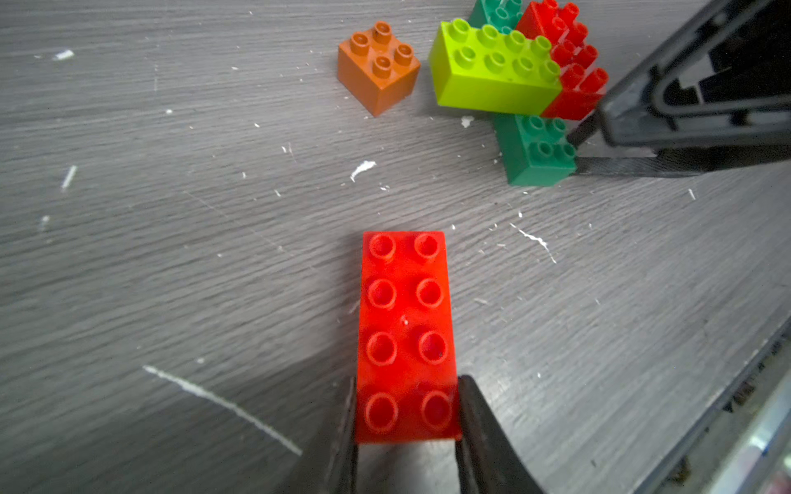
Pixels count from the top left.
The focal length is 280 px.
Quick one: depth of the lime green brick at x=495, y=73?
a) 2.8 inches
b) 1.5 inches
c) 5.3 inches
c) 5.3 inches
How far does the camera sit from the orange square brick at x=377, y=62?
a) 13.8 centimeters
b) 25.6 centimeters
a) 13.8 centimeters
